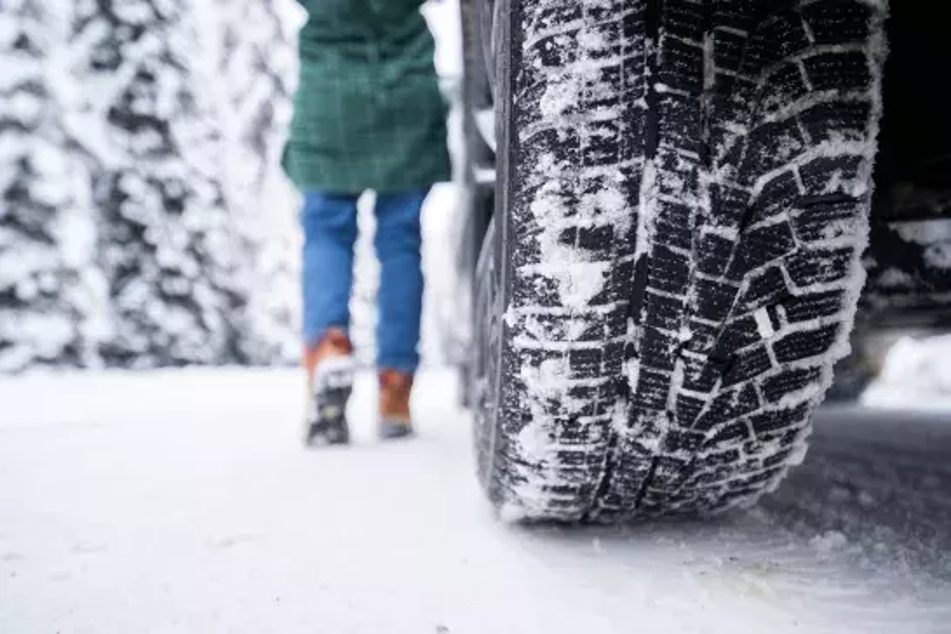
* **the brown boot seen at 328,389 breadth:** 0.10 m
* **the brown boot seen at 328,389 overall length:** 0.26 m
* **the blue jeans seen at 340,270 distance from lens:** 1.80 m
